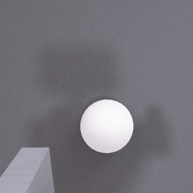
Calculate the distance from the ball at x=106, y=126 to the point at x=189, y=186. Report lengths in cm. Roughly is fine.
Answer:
Somewhere around 10 cm.
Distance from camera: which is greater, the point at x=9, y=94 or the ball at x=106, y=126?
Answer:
The point at x=9, y=94 is further.
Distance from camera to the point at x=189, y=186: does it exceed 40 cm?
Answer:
No
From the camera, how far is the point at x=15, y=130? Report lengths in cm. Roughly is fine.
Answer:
Somewhere near 20 cm.
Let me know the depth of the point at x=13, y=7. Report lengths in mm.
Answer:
Estimated at 223 mm.
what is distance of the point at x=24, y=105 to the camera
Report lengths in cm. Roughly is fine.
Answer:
Estimated at 20 cm.
